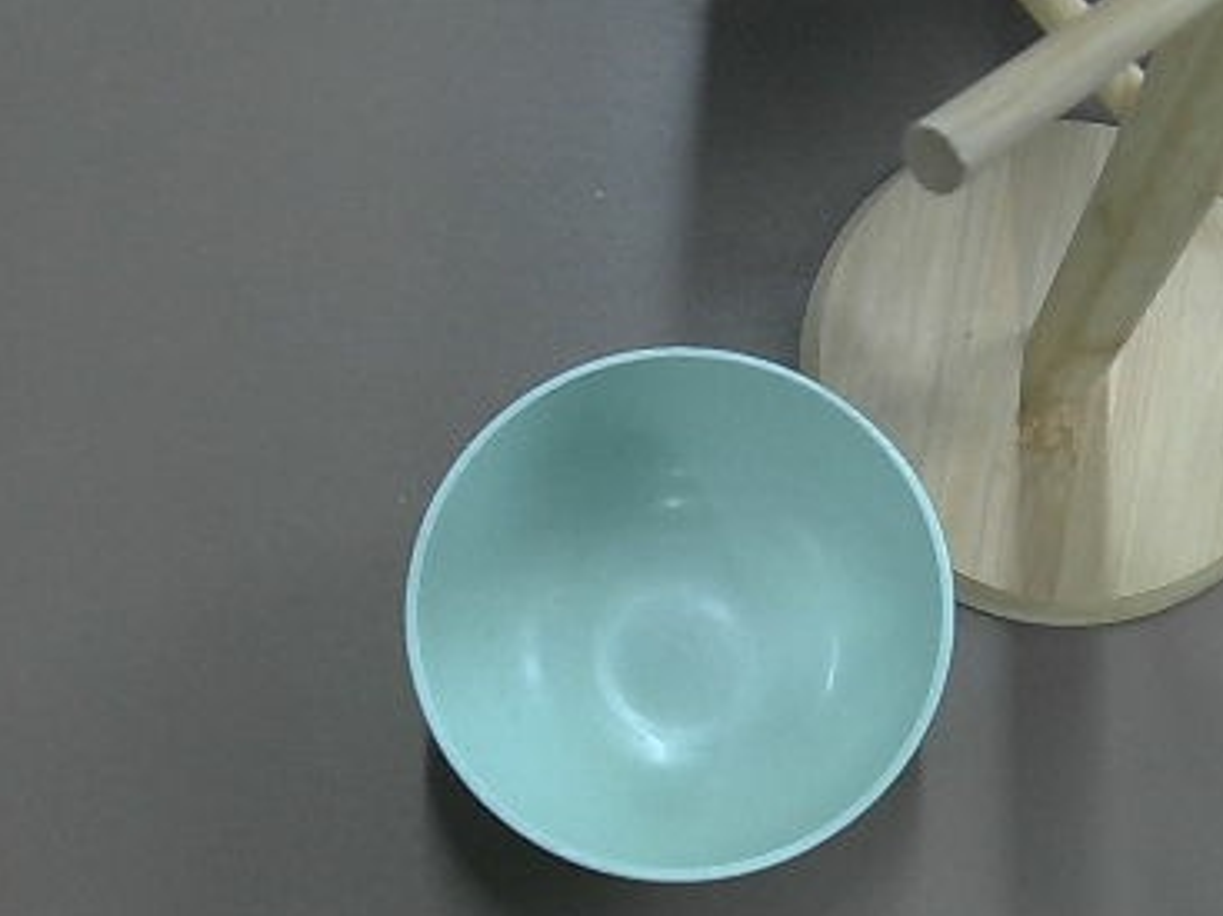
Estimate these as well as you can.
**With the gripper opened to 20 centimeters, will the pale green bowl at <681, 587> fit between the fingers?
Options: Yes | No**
Yes

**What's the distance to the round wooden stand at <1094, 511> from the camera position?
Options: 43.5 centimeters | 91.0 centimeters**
43.5 centimeters

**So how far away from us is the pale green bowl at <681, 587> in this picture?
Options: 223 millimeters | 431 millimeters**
431 millimeters

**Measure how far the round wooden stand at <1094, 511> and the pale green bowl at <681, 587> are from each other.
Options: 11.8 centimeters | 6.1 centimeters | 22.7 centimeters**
11.8 centimeters

